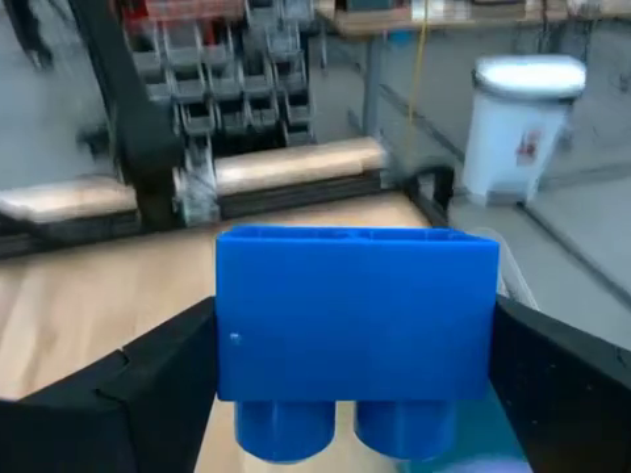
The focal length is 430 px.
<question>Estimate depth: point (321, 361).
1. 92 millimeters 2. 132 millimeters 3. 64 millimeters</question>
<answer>1</answer>
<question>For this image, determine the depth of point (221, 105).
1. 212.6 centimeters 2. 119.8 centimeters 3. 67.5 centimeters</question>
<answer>1</answer>
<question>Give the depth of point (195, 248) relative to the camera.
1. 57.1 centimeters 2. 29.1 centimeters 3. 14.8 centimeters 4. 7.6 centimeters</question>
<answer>1</answer>
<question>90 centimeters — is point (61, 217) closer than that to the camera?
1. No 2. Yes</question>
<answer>2</answer>
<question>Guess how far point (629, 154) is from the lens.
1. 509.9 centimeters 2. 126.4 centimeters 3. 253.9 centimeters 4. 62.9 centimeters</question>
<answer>3</answer>
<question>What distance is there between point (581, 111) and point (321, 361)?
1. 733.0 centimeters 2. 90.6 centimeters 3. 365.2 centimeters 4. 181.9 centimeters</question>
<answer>3</answer>
